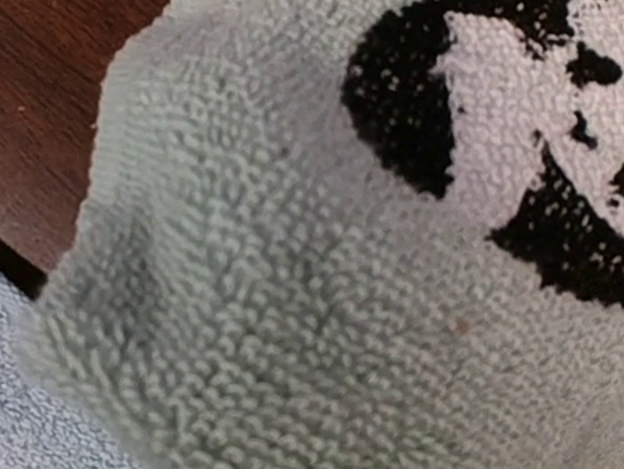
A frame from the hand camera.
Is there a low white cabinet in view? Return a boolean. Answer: False
distance camera the green towel at (364, 340)
(Unit: cm) Answer: 4.8 cm
I'd like to know the distance between the spot at (468, 42) and the spot at (13, 31). (Unit: cm) Answer: 8.5 cm
